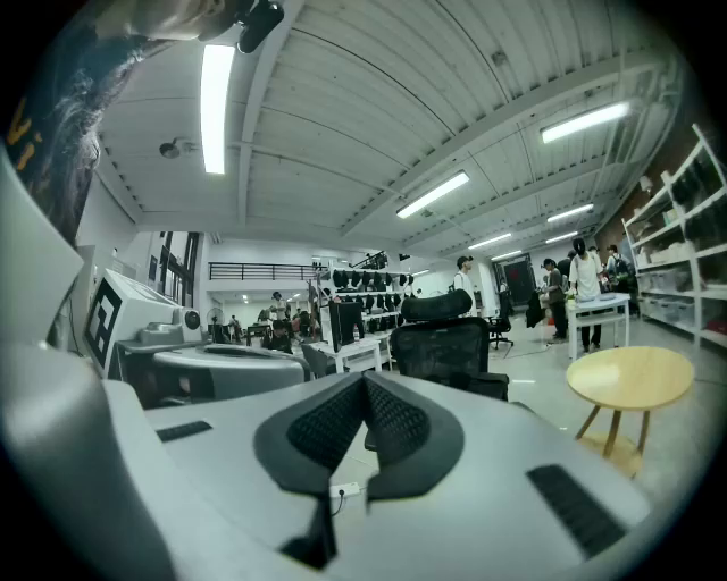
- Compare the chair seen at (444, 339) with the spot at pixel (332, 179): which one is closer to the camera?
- The chair seen at (444, 339).
